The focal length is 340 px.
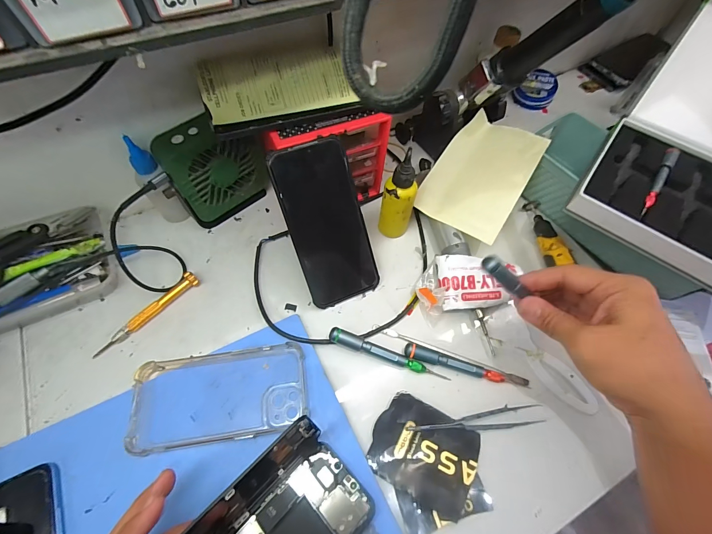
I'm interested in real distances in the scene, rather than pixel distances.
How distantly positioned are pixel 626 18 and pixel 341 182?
0.67m

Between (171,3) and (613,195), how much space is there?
0.40m

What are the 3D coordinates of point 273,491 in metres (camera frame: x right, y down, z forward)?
(-0.067, 0.181, 0.270)

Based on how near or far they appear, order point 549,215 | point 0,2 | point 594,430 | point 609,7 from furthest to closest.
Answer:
point 549,215, point 594,430, point 609,7, point 0,2

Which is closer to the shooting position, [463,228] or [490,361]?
[490,361]

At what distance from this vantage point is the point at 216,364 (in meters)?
0.32

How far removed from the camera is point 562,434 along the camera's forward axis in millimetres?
313

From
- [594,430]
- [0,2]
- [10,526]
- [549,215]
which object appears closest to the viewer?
[0,2]

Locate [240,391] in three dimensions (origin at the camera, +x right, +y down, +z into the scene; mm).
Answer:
(-107, 114, 307)

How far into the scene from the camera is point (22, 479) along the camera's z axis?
0.26 metres

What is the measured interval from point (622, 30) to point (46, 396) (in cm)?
99.0

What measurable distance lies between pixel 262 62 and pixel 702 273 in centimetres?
45.0

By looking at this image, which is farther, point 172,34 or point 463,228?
point 463,228

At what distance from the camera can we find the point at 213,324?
0.35 m

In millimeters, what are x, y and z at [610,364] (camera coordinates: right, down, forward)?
(174, 66, 230)

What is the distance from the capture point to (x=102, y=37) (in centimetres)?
17.8

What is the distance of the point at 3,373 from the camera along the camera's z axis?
0.31 m

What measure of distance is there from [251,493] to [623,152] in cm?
49.6

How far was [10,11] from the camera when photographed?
15.8cm

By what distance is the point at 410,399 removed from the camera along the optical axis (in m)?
0.32

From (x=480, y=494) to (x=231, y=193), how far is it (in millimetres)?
390

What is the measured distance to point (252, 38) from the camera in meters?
0.34

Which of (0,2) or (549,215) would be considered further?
(549,215)
